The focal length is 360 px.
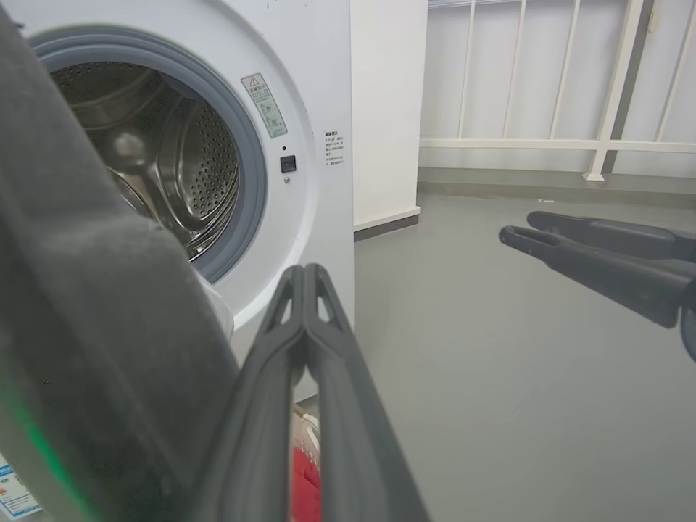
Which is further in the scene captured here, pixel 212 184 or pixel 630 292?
pixel 212 184

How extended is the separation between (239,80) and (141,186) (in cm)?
45.5

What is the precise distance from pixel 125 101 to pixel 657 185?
2.16 m

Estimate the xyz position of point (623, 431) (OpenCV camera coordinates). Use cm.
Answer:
(48.8, 30.3, 65.7)

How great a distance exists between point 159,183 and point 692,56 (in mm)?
2158

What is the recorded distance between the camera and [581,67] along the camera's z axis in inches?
64.68

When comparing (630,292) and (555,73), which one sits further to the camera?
(555,73)

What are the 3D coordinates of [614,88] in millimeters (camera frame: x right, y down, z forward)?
(1191, -775, 1618)

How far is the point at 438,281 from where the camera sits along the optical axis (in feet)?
3.61

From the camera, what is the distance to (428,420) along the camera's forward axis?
27.00 inches

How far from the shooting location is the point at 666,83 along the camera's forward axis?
1.59 meters

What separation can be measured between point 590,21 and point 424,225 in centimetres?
118.4

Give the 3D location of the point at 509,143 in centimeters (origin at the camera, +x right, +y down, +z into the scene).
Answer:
(82.8, -60.5, 188.2)

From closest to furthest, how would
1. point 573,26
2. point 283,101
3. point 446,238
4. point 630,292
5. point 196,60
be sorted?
point 630,292 < point 196,60 < point 283,101 < point 446,238 < point 573,26

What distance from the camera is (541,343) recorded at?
85.9 cm

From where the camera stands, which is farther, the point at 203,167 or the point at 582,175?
the point at 582,175

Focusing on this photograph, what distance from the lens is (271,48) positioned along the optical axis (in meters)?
0.41

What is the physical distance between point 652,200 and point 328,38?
180.1cm

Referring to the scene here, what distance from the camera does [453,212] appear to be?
5.182 feet

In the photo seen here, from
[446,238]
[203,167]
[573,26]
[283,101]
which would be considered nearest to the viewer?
[283,101]

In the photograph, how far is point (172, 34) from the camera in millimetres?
362

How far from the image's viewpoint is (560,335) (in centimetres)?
87.9

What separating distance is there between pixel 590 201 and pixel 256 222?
1657mm
